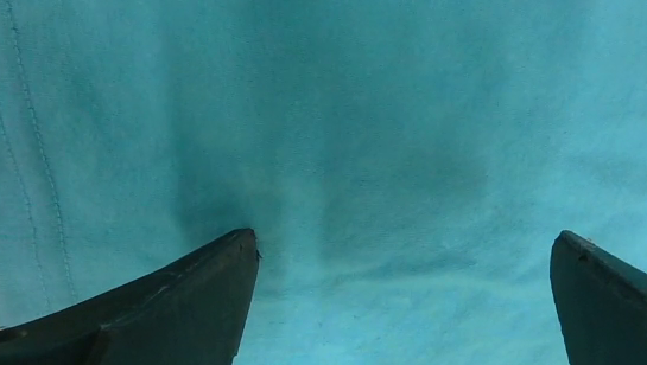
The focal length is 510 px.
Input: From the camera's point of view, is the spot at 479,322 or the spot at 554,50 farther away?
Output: spot at 479,322
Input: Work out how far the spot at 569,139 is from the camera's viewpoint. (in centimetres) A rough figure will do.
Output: 17
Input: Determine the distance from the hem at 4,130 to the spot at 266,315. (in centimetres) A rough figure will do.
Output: 9
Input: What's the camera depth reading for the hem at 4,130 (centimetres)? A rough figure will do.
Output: 13
